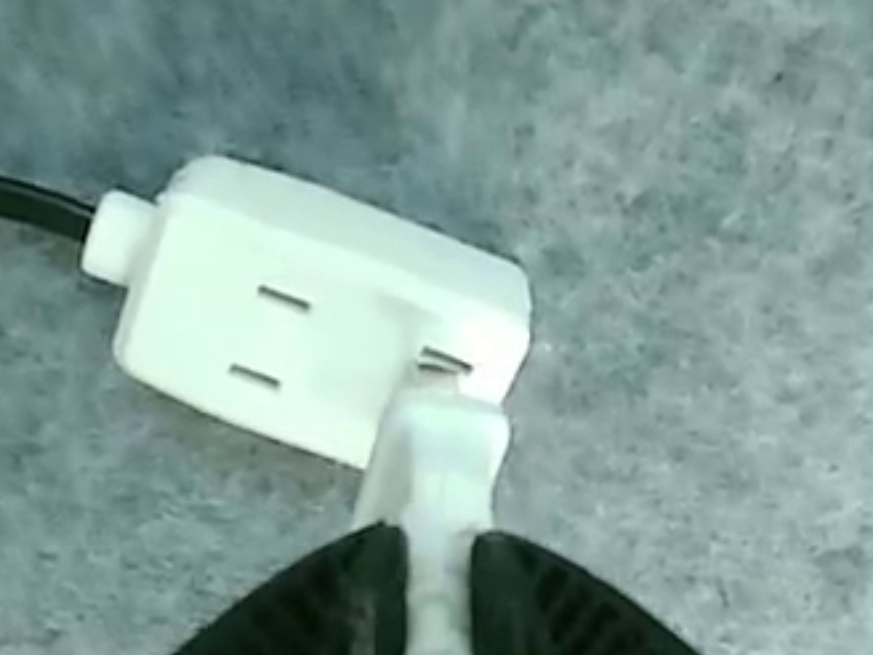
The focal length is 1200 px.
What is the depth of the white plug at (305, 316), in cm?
15.1
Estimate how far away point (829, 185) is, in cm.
15.7
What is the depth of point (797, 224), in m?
0.159
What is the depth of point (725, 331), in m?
0.166
